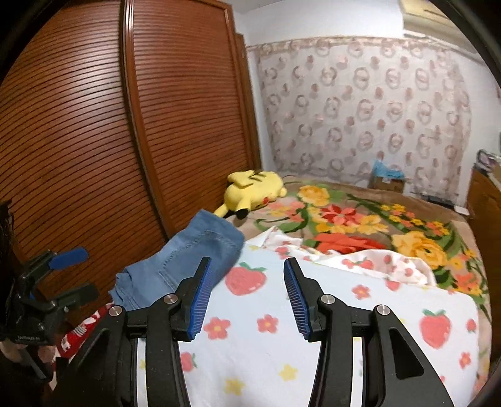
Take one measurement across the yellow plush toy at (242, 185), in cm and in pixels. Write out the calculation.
Actual span ≈ 23.1 cm
Endpoints: (235, 172), (255, 209)
Span in the image = √((255 − 235)² + (209 − 172)²) = 42 px
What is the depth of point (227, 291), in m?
0.324
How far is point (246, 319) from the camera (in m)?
0.271
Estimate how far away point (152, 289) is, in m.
0.280
